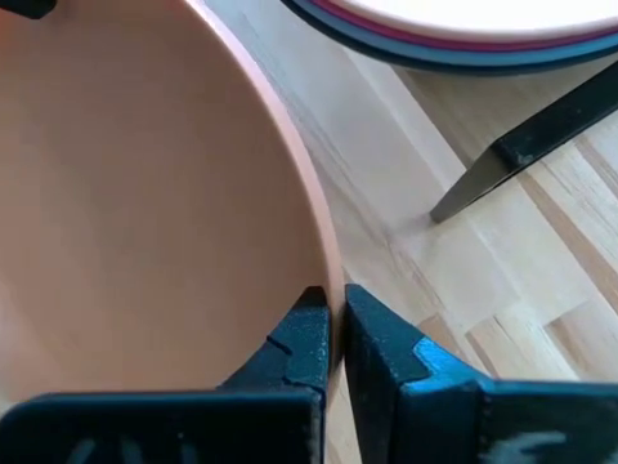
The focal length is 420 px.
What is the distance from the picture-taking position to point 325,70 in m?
0.321

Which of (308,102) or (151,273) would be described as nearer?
(151,273)

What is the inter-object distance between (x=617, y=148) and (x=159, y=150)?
0.302 m

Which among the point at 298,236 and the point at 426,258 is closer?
the point at 298,236

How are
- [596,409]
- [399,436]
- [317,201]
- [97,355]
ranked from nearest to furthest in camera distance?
[596,409], [399,436], [317,201], [97,355]

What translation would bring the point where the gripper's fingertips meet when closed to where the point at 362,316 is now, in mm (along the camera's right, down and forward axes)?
(4, -2, -23)

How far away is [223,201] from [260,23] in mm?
259

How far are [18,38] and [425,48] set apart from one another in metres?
0.130

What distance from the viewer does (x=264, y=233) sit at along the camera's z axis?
121mm

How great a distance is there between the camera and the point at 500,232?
295mm

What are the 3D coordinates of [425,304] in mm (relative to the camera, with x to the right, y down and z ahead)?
(83, 52, 300)

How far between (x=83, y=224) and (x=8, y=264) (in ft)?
0.123

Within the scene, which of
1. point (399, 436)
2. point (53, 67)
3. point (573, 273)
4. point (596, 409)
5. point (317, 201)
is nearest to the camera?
point (596, 409)

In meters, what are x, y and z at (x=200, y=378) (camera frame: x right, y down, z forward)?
(-0.039, 0.052, 0.146)

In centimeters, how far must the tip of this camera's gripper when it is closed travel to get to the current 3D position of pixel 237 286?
3.8

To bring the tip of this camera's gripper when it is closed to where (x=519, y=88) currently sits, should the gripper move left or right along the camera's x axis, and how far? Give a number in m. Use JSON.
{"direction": "right", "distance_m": 0.070}

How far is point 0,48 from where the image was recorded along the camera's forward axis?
13.5cm

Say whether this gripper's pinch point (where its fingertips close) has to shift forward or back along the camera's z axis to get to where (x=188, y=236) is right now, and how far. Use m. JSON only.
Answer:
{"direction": "forward", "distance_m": 0.029}

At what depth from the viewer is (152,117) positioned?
0.128m

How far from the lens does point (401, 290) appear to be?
0.303 m

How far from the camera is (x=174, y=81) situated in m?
0.118

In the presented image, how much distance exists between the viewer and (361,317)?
0.279 ft

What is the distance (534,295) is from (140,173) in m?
0.267

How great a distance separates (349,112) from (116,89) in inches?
8.39

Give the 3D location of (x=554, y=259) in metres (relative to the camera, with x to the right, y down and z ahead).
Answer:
(0.167, 0.019, 0.289)

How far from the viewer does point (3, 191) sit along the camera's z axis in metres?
0.154
